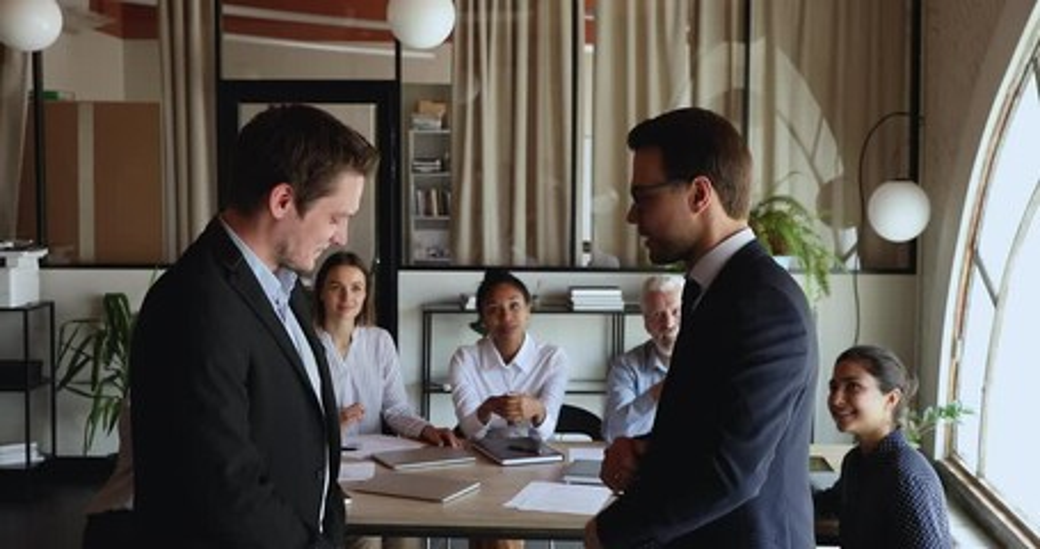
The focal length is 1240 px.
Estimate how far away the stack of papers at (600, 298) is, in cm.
654.7
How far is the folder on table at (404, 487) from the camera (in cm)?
329.9
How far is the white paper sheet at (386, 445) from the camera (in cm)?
389.5
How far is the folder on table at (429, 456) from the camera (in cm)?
363.7
